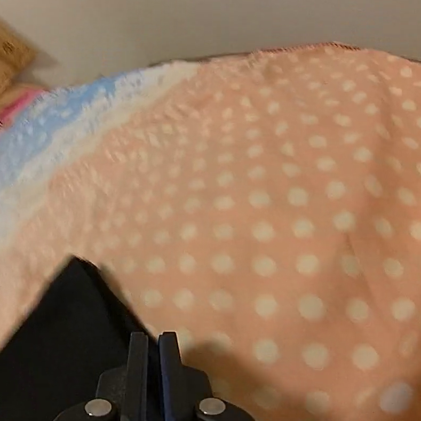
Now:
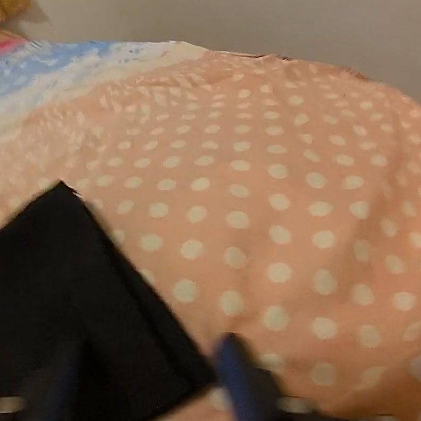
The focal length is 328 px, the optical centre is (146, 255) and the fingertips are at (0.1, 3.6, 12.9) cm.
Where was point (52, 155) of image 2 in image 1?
[73, 219]
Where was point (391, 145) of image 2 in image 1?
[376, 129]
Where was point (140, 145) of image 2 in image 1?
[139, 197]
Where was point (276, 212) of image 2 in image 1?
[259, 243]
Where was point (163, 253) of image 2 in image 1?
[161, 307]
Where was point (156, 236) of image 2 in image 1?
[155, 291]
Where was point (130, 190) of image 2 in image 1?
[133, 248]
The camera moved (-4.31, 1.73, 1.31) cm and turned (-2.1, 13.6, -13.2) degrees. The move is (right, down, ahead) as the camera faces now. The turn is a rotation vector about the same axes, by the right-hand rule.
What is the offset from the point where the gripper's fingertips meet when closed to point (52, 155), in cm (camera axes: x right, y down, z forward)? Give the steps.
Match in image 1: (73, 219)
Lens distortion: too large to triangulate
Estimated depth ≈ 25.1 cm
Right of the camera ≈ -7.7 cm
Down from the camera ≈ -8.2 cm
From the fingertips = (right, down, depth) - fingertips = (-7.7, -8.2, 25.1) - (0.1, 3.6, 12.9) = (-7.8, -11.8, 12.2) cm
Between the fingers? no
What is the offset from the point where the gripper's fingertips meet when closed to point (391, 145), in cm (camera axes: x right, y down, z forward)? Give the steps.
Match in image 1: (376, 129)
Lens distortion: too large to triangulate
Estimated depth ≈ 15.4 cm
Right of the camera ≈ 15.3 cm
Down from the camera ≈ -6.9 cm
From the fingertips = (right, down, depth) - fingertips = (15.3, -6.9, 15.4) - (0.1, 3.6, 12.9) = (15.2, -10.5, 2.5) cm
Between the fingers? no
